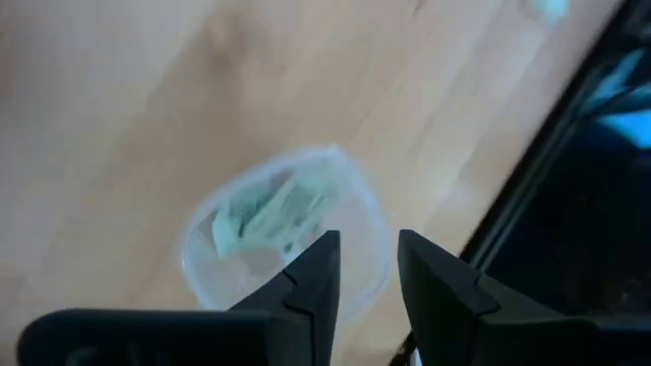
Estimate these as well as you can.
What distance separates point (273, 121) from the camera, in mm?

181 mm

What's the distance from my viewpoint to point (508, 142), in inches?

9.9 in

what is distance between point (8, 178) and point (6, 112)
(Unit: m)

0.029 m

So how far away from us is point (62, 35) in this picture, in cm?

14.0 cm

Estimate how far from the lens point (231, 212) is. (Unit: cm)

18.3 cm

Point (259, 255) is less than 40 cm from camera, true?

Yes

